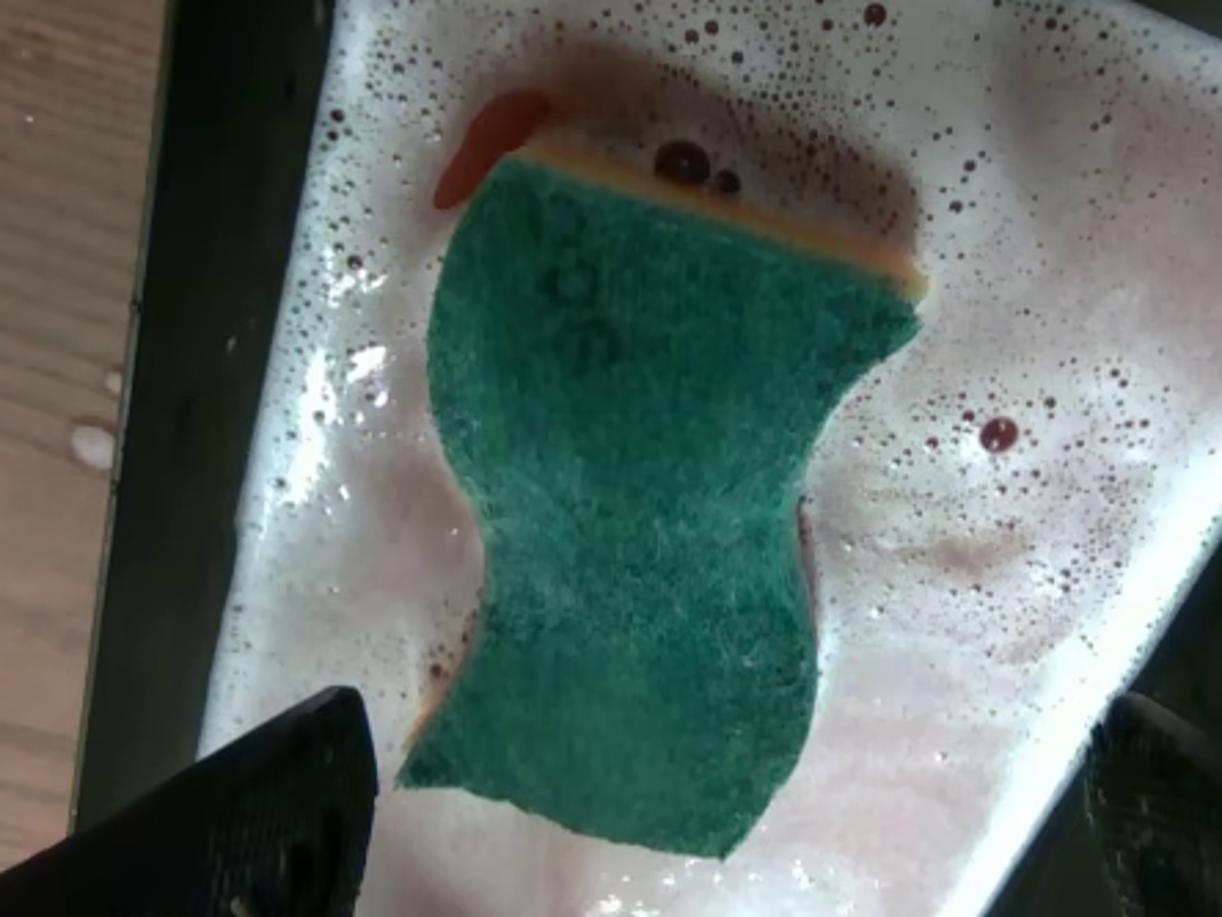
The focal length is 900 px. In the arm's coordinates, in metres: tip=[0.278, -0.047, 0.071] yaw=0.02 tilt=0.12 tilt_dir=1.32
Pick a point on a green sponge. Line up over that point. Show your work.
Green sponge: at (645, 488)
Spot straight below the gripper: (714, 518)
Offset right in the image ≈ -0.011 m
Offset up in the image ≈ 0.005 m
Image right, in the arm's axes = (cos(yaw), sin(yaw)) = (cos(0.02), sin(0.02)) = (1.000, 0.020)
Image up, in the arm's axes = (-sin(yaw), cos(yaw)) = (-0.020, 1.000)
Move = offset right · image right + offset up · image up = -0.011 · (1.000, 0.020) + 0.005 · (-0.020, 1.000) = (-0.011, 0.005) m
Goal = tip + move = (0.278, -0.047) + (-0.011, 0.005) = (0.267, -0.042) m
Length of the move = √((-0.011)² + 0.005²) = 0.012 m
Lined up to begin with (within 0.02 m)? 0.012 < 0.02, so yes
